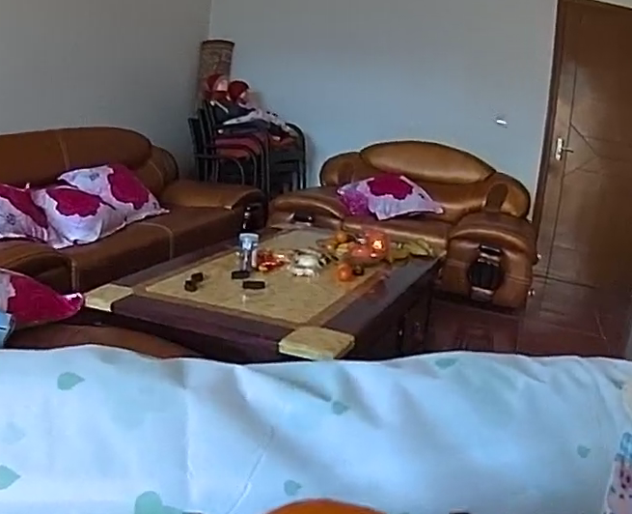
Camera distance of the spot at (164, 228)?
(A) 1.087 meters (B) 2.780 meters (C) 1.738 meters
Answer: (B) 2.780 meters
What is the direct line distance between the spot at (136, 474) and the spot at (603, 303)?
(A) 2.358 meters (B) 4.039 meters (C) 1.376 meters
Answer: (B) 4.039 meters
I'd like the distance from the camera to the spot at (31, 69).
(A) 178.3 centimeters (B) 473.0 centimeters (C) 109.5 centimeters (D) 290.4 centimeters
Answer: (D) 290.4 centimeters
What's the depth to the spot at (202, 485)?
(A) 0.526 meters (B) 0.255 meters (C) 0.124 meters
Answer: (B) 0.255 meters
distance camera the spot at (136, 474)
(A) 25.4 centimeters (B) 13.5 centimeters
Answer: (A) 25.4 centimeters
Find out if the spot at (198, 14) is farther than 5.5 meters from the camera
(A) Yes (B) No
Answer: (B) No
